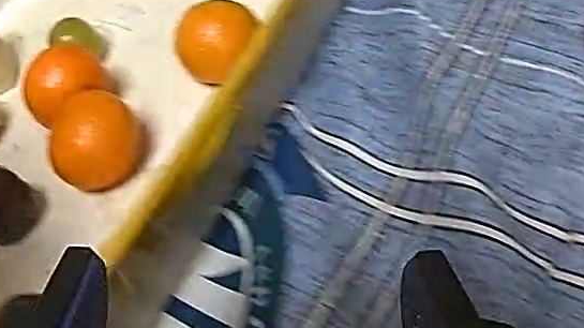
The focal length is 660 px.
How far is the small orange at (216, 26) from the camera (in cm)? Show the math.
True size ≈ 3.2 cm
Endpoints: (189, 72), (233, 1)
Size in the image = √((233 - 189)² + (72 - 1)²) = 84 px
Distance from the camera = focal length × true size / size in the image = 660 × 3.2 / 84 = 25.1 cm
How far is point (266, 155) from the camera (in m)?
0.23
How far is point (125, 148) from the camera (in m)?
0.23
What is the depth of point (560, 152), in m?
0.21
